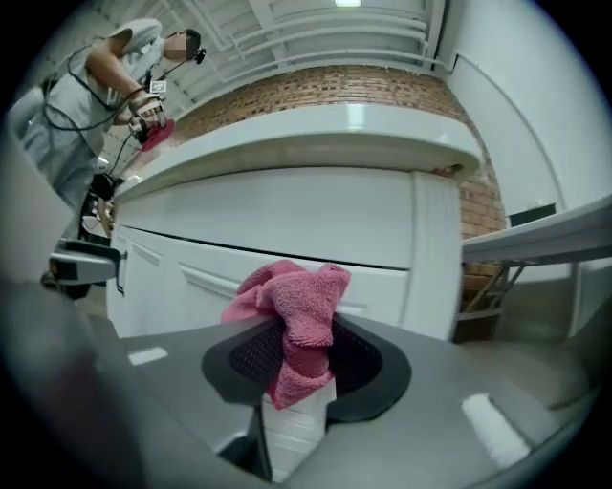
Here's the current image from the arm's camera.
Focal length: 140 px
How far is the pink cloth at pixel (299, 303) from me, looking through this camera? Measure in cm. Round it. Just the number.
9
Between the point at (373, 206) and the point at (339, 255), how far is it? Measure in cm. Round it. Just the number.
5
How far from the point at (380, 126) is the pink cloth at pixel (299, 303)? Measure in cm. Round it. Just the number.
14
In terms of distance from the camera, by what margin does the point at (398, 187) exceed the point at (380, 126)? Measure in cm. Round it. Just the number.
3
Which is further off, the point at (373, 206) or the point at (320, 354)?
point at (373, 206)
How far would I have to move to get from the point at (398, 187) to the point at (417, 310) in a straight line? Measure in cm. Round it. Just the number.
11
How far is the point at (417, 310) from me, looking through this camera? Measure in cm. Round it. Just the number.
9
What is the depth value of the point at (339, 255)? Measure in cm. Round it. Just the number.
12
